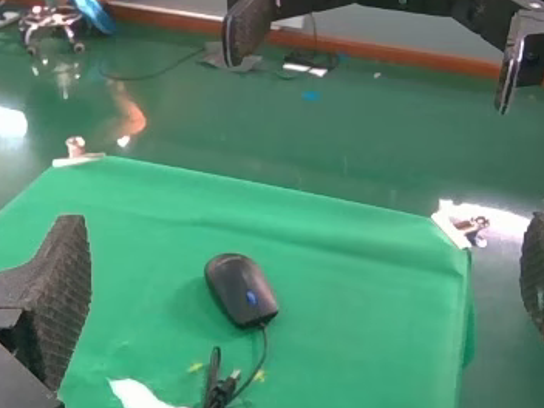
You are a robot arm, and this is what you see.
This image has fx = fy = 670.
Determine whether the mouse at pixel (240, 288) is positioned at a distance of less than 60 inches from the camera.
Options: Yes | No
Yes
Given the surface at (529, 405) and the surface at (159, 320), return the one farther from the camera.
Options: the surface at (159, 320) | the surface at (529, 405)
the surface at (529, 405)
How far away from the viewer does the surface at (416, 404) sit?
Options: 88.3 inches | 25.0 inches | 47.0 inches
25.0 inches
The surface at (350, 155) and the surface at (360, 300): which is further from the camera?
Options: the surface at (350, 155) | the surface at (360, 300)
the surface at (350, 155)
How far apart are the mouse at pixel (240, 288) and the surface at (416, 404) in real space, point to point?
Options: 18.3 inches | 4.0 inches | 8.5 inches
8.5 inches
